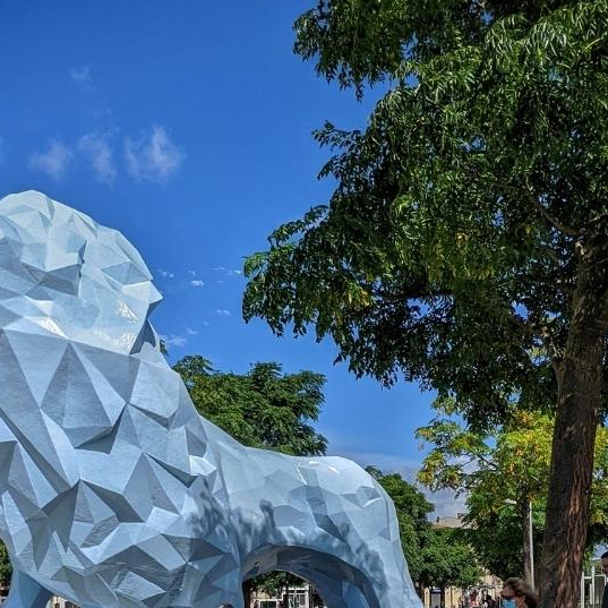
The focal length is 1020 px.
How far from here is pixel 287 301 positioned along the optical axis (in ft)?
25.4

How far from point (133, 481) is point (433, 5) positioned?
5.26 metres

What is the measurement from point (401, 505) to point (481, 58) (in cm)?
4059

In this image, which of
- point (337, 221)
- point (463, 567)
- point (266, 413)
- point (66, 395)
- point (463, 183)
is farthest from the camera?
point (463, 567)

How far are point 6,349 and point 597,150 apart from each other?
5793 millimetres

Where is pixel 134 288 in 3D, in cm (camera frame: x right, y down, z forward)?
(-172, -16, 1043)

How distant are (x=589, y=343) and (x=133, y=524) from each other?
16.4ft

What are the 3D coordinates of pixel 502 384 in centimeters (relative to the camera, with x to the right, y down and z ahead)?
(188, 76, 964)

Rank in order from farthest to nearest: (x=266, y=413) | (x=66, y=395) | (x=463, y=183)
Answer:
(x=266, y=413) > (x=66, y=395) > (x=463, y=183)

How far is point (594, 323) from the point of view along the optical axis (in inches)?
263

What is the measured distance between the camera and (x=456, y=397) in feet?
32.2

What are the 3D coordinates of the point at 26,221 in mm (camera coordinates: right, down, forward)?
(-2634, -780, 9831)

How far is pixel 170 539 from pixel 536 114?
592 cm

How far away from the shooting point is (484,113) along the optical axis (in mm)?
5670

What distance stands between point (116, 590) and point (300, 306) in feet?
12.9

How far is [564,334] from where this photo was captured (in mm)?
8044

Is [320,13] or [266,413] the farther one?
[266,413]

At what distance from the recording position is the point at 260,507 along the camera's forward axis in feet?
35.7

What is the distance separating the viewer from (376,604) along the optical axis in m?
12.0

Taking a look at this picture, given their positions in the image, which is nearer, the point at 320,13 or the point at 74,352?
the point at 320,13

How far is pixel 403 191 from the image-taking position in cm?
610

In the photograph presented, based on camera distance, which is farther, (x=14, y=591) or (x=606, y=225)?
(x=14, y=591)

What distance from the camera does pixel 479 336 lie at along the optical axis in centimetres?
835
